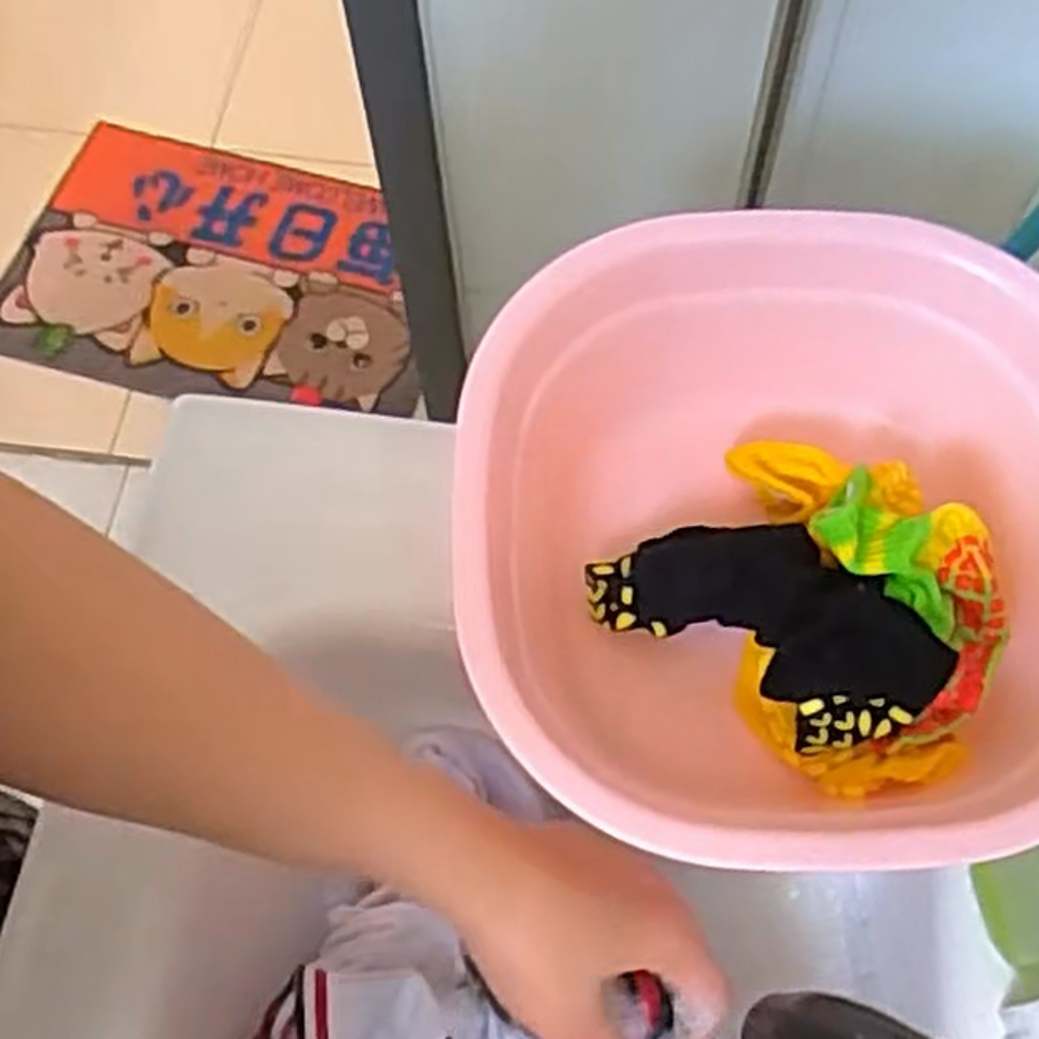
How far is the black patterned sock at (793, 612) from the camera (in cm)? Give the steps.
Edges: (642, 541), (916, 718)
Real size ~ 13.8 cm
Size in pixels = sqrt((916 - 642)**2 + (718 - 541)**2) = 326 px
Focal length ~ 1160 px
Depth = focal length * real size / size in pixels = 1160 * 13.8 / 326 = 49.1 cm
